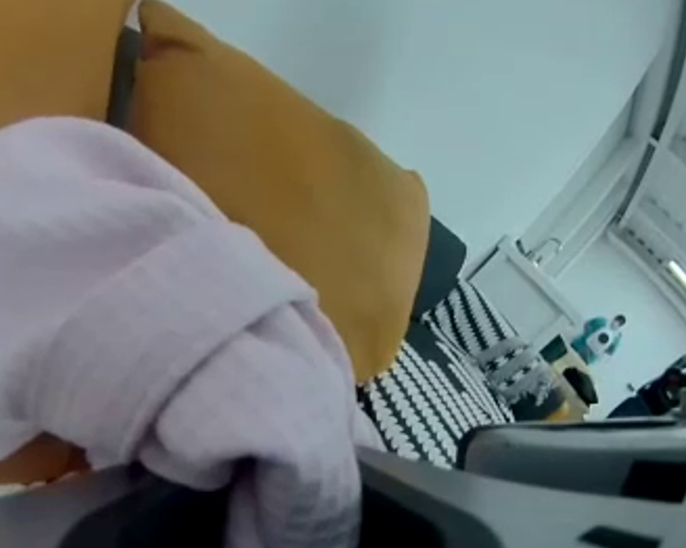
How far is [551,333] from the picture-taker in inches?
49.18

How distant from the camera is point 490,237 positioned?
121.3 cm

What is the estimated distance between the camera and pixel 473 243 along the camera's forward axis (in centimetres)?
115.4

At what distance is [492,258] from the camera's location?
4.610ft

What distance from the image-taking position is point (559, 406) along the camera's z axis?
2.957 ft

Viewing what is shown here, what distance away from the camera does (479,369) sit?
3.291 feet

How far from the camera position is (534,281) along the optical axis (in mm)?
1304

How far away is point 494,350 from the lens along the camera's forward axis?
100.2cm
